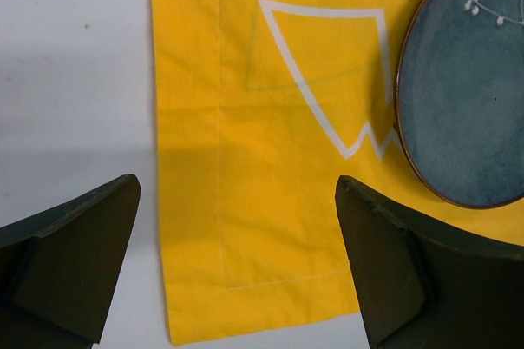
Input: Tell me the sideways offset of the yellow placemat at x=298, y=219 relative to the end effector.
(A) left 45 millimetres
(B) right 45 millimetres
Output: (B)
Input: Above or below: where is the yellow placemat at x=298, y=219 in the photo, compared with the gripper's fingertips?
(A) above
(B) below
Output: (B)
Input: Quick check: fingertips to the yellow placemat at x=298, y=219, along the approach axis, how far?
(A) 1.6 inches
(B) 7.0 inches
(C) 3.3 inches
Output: (A)
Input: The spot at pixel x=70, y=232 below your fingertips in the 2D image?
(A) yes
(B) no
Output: (A)
